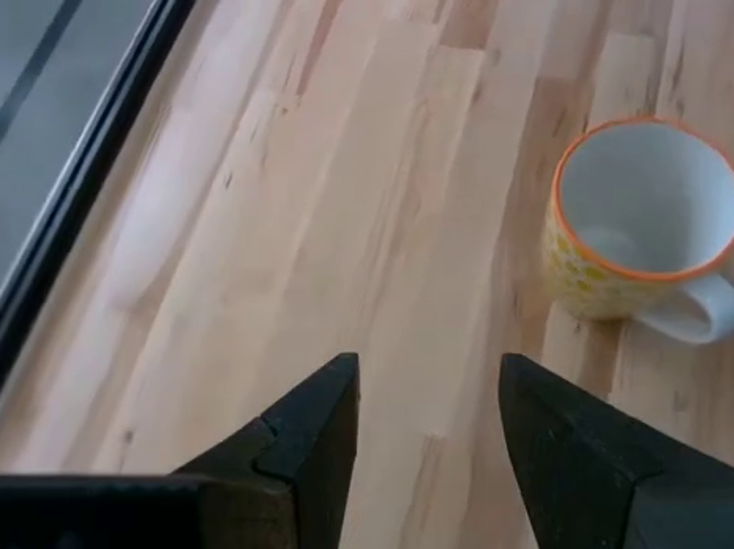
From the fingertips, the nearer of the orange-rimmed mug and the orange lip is the orange lip.
